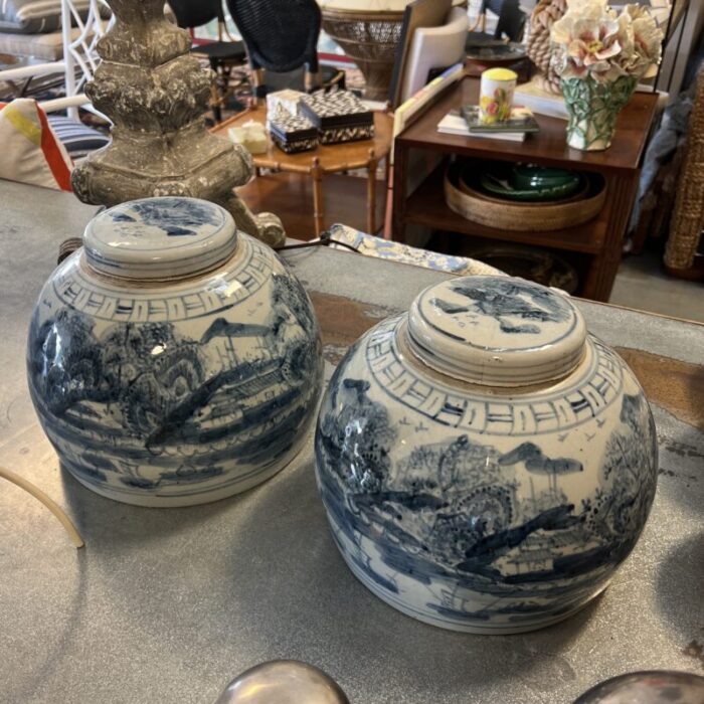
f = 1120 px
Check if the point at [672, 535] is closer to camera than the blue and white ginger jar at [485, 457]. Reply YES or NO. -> NO
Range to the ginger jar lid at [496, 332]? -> Roughly 73.7 centimetres
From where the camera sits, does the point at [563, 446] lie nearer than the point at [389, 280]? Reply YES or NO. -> YES
